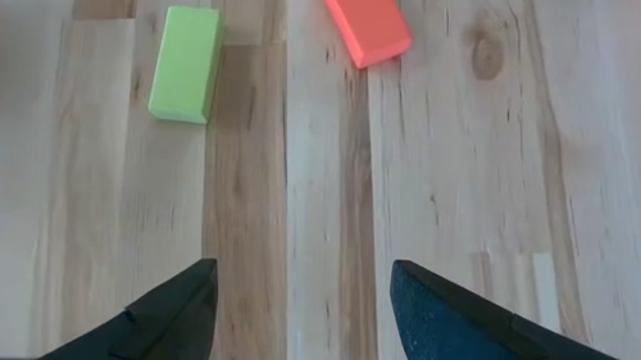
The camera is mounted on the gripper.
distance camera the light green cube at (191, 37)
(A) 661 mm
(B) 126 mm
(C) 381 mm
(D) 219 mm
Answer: D
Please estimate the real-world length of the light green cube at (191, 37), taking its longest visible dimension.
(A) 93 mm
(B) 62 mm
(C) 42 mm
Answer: B
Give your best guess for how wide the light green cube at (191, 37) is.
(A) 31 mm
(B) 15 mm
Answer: A
